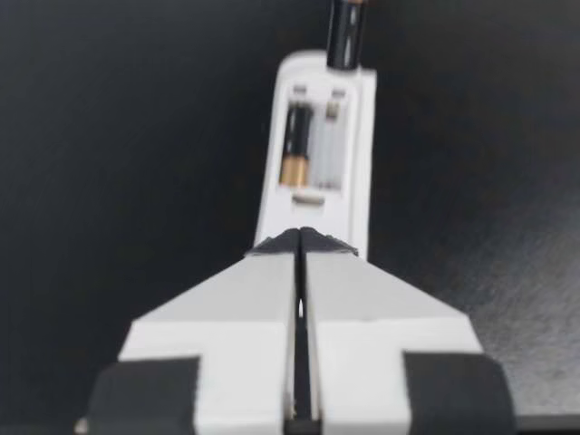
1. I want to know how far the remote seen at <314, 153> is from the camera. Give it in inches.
11.5 in
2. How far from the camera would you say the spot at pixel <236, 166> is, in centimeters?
30.6 cm
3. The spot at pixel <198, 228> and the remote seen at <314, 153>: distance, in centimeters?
7.0 cm
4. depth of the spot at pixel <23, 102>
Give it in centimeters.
31.7 cm
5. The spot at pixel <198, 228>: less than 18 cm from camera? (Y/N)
N
